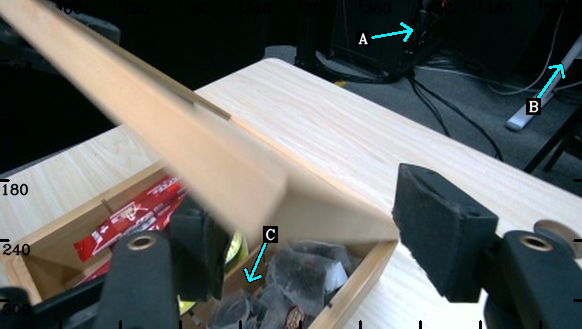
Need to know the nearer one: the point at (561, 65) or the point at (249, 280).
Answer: In this photo, of the point at (561, 65) and the point at (249, 280), the one closer to the camera is the point at (249, 280).
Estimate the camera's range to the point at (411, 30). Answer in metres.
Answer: The range from the camera to the point at (411, 30) is 1.56m.
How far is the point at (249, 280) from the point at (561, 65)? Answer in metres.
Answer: From the point at (249, 280) to the point at (561, 65) it is 1.91m.
